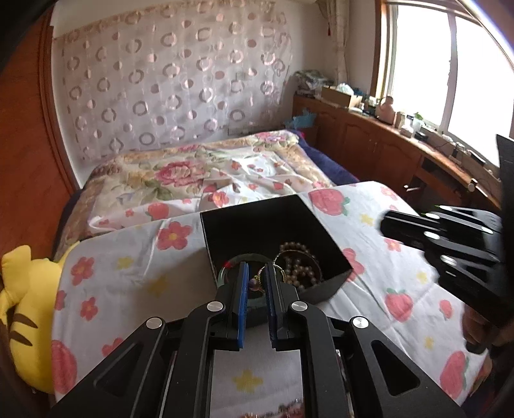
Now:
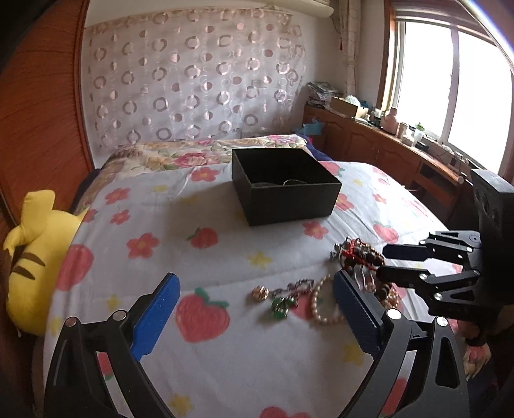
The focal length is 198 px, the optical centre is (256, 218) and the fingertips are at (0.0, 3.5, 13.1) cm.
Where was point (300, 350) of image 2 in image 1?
out of view
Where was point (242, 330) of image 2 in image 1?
out of view
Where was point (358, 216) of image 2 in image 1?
[369, 286]
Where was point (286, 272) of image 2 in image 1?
[278, 392]
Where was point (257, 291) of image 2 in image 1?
[245, 416]
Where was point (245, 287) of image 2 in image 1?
[233, 412]
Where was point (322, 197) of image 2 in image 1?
[326, 289]
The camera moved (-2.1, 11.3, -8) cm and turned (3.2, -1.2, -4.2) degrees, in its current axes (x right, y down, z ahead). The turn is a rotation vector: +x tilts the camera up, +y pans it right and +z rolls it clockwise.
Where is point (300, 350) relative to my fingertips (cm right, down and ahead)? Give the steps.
Same point in image 1: out of view, so can't triangulate
Depth by eye ≈ 13.5 cm
Right of the camera ≈ 3.6 cm
Down from the camera ≈ 11.0 cm
From the fingertips = (right, down, depth) − fingertips = (3.6, 11.0, 13.5) − (0.0, 3.5, 13.1) = (3.6, 7.5, 0.4) cm
Would closing now pinch that exact spot? no
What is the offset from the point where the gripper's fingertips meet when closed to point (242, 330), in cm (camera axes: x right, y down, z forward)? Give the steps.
Same point in image 1: out of view, so can't triangulate
Depth by eye ≈ 14.9 cm
Right of the camera ≈ -1.2 cm
Down from the camera ≈ 9.5 cm
From the fingertips = (right, down, depth) − fingertips = (-1.2, 9.5, 14.9) − (0.0, 3.5, 13.1) = (-1.2, 6.0, 1.8) cm
Would closing now pinch that exact spot? no
